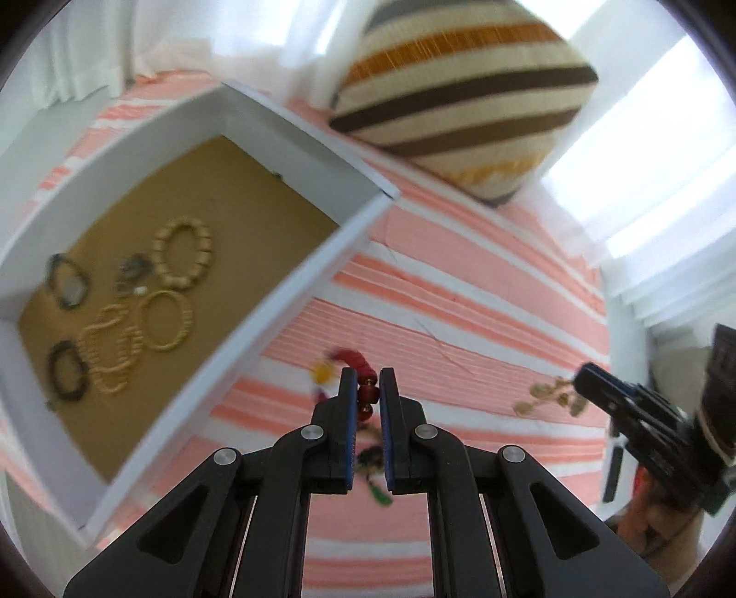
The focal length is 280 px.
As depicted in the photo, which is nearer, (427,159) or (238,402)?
(238,402)

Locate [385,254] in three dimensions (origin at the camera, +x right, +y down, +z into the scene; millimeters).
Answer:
(26, -69, 383)

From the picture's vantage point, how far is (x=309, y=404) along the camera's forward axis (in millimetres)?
285

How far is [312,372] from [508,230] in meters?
0.465

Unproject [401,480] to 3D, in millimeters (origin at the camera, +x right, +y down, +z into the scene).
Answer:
(9, 45, 63)

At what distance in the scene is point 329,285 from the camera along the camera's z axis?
340 millimetres

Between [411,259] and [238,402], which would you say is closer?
[238,402]

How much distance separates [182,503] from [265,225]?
1.092ft

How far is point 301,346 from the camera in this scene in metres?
0.303

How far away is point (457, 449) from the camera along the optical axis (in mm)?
68

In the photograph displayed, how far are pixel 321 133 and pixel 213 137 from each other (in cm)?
20.7

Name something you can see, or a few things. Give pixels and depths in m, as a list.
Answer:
- striped bedspread (483, 294): 0.426 m

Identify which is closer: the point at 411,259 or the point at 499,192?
the point at 411,259

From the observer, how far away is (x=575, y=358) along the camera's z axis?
18.68 inches

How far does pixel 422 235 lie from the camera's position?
421 millimetres

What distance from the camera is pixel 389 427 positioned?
8.0cm

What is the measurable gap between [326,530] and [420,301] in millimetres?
310

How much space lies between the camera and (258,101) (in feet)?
0.905
